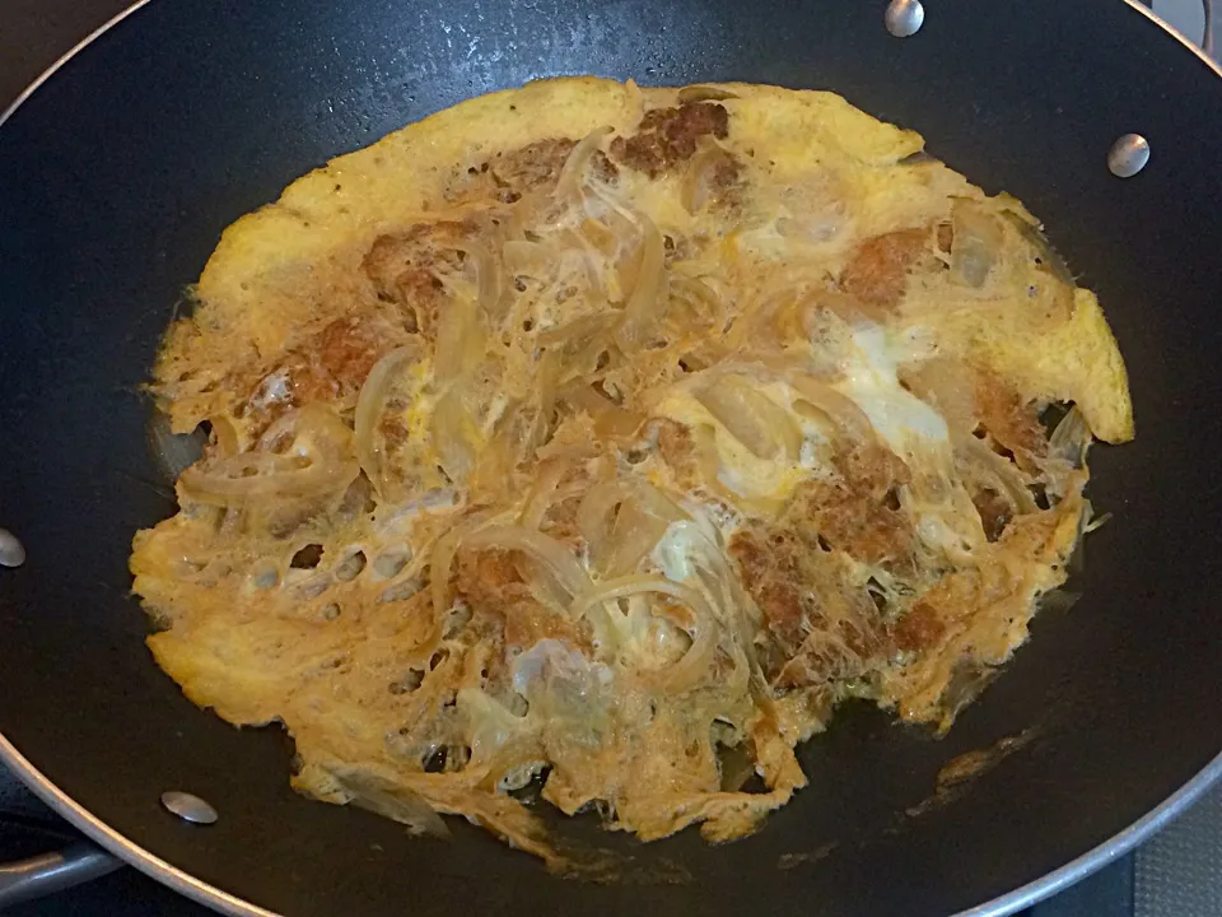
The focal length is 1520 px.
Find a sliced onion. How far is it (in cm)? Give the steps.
Position in the image: (283, 468)
Edges: (185, 493), (350, 441)
Size in pixels = √((350 - 185)² + (493 - 441)²) = 173 px
Real size ≈ 4.2 cm
Depth = focal length · real size / size in pixels = 1520 · 4.2 / 173 = 36.9 cm
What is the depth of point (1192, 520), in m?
0.35
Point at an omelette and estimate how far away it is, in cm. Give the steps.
Position in the image: (620, 452)
Edges: (131, 559), (1116, 353)
Size in pixels = √((1116 - 131)² + (559 - 353)²) = 1006 px
Real size ≈ 24.1 cm
Depth = focal length · real size / size in pixels = 1520 · 24.1 / 1006 = 36.4 cm
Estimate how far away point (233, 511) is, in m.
0.36
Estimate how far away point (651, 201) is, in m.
0.41
